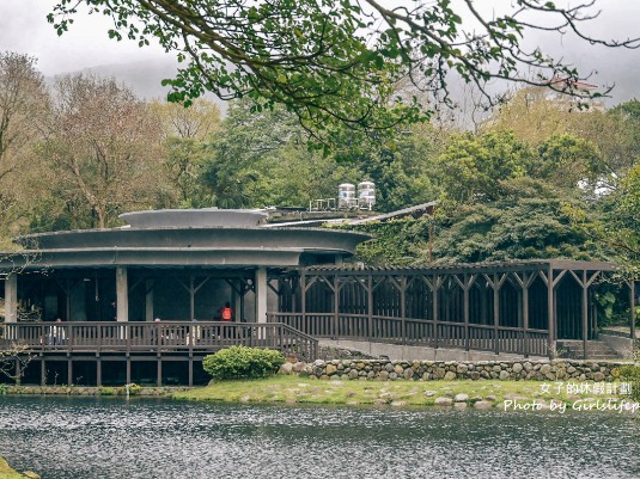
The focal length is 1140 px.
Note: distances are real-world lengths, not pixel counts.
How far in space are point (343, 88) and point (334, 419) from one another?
1715 centimetres

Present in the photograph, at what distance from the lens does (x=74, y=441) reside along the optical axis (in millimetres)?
25938

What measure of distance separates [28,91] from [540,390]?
122 ft

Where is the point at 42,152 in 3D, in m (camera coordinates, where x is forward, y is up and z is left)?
(63.76, 4.92, 15.63)

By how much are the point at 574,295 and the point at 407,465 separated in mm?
23749

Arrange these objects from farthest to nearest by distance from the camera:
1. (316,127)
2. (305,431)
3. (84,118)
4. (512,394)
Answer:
(84,118) > (512,394) > (305,431) > (316,127)

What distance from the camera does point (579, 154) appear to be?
176 feet

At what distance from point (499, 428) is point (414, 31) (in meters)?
17.4

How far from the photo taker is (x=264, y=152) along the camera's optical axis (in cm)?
7073

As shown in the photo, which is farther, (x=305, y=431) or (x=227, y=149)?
(x=227, y=149)

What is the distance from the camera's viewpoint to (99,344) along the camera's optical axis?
40.6 meters

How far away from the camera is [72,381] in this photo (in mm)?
41596

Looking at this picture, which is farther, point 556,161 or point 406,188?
point 406,188

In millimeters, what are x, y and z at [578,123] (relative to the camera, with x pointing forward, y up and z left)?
(75924, 7666, -17056)

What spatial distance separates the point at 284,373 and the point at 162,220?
980 centimetres

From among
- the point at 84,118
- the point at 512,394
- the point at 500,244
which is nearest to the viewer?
the point at 512,394

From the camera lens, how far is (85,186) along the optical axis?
205 feet

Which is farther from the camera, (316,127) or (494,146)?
(494,146)

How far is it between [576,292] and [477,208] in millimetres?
6747

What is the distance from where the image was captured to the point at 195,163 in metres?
70.9

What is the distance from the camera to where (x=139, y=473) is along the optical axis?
69.3ft

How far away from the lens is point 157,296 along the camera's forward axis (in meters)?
45.5

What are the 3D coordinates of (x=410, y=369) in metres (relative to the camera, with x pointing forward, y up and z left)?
(38.03, -4.33, -3.02)
